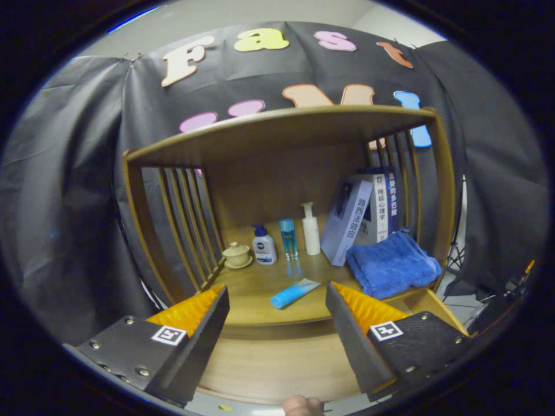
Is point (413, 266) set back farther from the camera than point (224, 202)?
no
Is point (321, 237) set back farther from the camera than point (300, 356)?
yes
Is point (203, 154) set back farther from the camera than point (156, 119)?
no
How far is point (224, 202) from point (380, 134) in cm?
52.4 cm
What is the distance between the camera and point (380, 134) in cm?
Depth: 41.1 cm.
